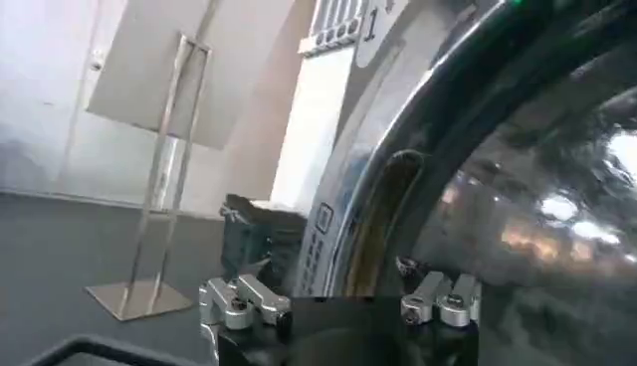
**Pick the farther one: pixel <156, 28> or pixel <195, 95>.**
pixel <195, 95>

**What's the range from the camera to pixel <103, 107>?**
1.08 m

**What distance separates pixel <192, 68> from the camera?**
1.27 m

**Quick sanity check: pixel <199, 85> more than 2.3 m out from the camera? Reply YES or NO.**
NO

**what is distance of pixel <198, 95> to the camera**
1.33 m

